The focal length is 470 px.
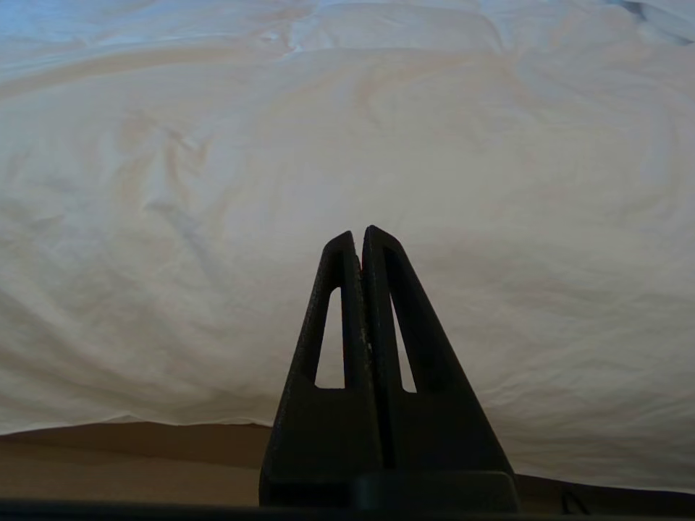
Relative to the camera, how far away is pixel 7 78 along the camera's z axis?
51.8cm

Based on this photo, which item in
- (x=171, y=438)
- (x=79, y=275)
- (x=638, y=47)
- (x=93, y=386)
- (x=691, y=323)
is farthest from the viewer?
(x=171, y=438)

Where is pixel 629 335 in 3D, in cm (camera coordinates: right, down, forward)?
(20.1, 5.4, 34.9)

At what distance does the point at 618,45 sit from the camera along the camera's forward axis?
61.7 centimetres

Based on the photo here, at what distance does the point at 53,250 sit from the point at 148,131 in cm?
14.1

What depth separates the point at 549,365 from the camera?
0.36 meters

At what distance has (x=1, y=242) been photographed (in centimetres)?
38.5

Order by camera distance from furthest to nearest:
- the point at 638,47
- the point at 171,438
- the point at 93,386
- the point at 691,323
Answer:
the point at 171,438 > the point at 638,47 > the point at 93,386 > the point at 691,323

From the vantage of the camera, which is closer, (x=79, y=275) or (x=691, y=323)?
(x=691, y=323)

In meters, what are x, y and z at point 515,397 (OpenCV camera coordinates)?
(0.126, 0.104, 0.361)

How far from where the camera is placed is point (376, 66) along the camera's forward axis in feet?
1.86

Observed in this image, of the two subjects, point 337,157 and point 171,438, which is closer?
point 337,157

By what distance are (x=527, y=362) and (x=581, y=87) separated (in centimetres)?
29.5

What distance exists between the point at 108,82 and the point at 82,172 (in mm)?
175

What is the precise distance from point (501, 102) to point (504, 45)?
0.899 feet

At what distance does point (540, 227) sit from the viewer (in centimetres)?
36.1

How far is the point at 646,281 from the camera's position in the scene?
348 millimetres

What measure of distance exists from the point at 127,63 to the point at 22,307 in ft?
1.12

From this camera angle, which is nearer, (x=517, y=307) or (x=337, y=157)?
(x=517, y=307)

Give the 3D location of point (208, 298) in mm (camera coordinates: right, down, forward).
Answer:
(-109, 30, 365)

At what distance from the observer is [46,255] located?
1.259 feet

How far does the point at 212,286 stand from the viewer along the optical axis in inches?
14.38

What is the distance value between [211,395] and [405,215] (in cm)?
21.7
